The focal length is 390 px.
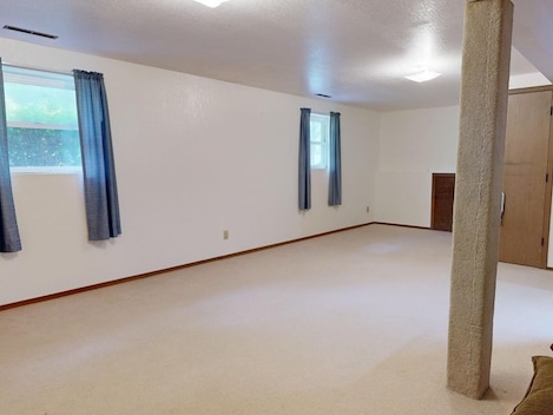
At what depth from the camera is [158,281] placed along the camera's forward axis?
4112 mm

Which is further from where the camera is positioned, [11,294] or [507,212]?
[507,212]

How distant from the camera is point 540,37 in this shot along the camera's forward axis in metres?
2.41

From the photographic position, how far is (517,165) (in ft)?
14.1

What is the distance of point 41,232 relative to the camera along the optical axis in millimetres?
3579

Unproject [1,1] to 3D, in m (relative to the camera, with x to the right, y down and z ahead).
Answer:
(-1.66, -1.25, 2.57)

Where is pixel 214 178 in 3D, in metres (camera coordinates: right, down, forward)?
(-0.74, -0.35, 4.82)

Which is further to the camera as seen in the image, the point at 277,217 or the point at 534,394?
the point at 277,217

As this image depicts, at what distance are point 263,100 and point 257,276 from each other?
2425 millimetres

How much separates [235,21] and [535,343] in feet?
9.75

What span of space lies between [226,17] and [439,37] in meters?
1.57

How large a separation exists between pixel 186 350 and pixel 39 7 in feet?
7.74

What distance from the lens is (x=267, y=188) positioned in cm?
544

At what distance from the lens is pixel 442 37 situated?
9.37 ft

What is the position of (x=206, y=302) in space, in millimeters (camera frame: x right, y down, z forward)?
(-585, 813, 3434)

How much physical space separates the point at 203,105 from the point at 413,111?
4043mm

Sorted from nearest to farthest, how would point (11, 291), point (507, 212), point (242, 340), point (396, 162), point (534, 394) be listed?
1. point (534, 394)
2. point (242, 340)
3. point (11, 291)
4. point (507, 212)
5. point (396, 162)

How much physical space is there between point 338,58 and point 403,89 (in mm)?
1784

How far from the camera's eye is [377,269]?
433 cm

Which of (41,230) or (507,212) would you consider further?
(507,212)

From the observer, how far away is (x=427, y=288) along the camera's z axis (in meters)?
3.61

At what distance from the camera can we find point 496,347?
2411mm

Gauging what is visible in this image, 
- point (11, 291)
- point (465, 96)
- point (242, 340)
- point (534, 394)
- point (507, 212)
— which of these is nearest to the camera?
point (534, 394)
